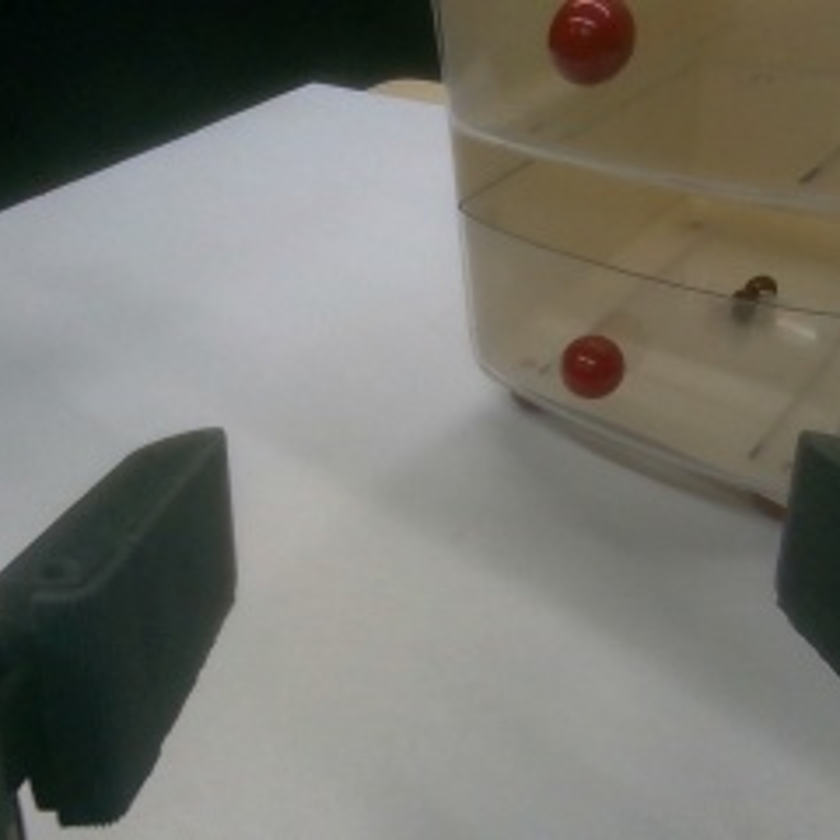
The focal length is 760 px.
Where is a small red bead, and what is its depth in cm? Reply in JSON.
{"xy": [593, 365], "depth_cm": 20.2}
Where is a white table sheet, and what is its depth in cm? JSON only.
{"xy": [512, 666], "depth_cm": 20.3}
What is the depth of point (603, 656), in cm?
20.2
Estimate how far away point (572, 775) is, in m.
0.180
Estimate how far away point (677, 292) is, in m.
0.192
